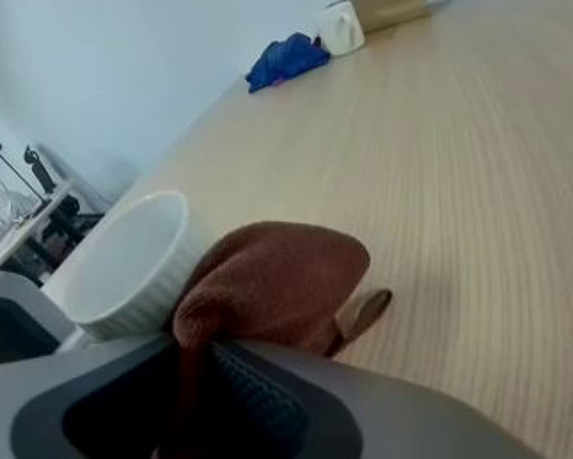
Prompt: Is the surface at (x=208, y=112) in front of the surface at (x=9, y=319), as seen from the camera?
Response: no

Prompt: Range to the cloth near (x=270, y=277)? (Use "None" if it's out of view.)
Response: roughly 0.119 m

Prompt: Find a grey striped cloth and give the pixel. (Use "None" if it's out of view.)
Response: None

